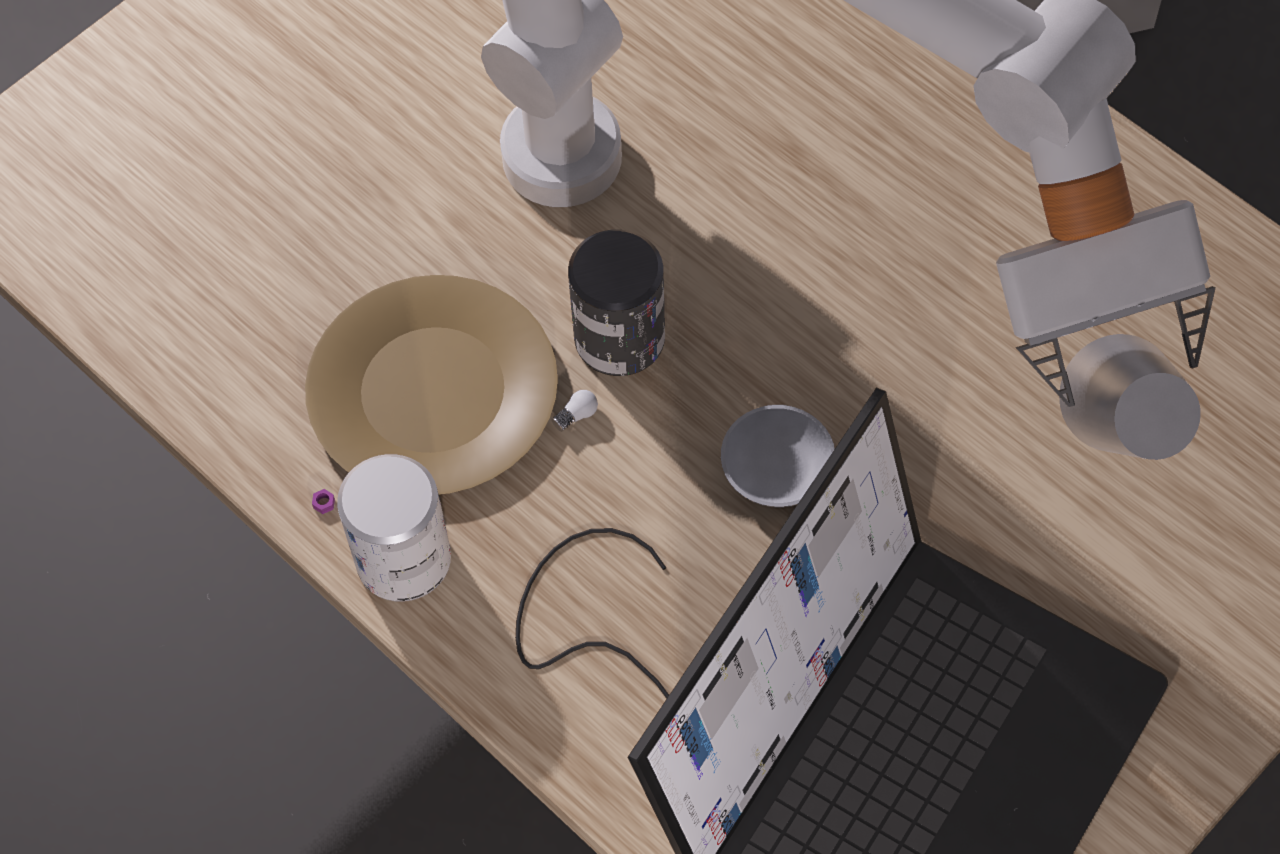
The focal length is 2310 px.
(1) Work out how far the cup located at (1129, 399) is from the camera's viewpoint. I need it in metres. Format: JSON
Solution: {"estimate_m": 1.59}
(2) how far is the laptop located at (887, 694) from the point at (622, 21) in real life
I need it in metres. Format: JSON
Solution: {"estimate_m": 0.67}
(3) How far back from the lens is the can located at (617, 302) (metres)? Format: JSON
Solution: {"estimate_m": 1.77}
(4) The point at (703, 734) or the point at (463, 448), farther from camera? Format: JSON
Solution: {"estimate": "point at (463, 448)"}
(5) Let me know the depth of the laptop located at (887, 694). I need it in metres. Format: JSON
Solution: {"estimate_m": 1.72}
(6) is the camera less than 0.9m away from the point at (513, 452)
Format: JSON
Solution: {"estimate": false}
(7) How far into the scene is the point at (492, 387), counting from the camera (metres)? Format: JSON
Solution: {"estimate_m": 1.86}
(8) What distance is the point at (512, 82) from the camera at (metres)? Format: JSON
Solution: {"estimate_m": 1.82}
